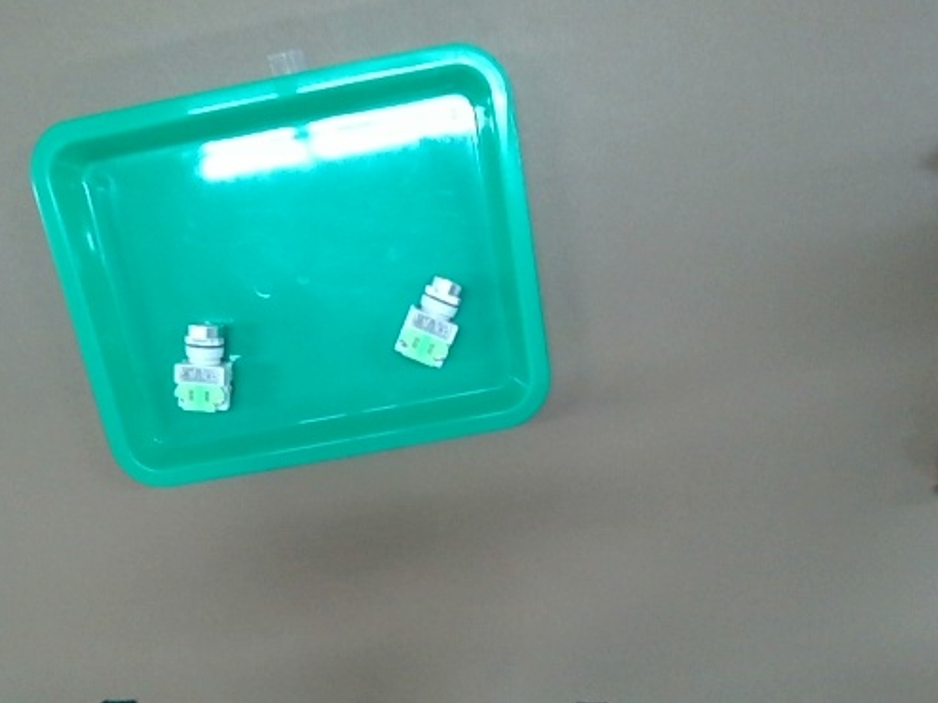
The green tray is roughly 13.0in across.
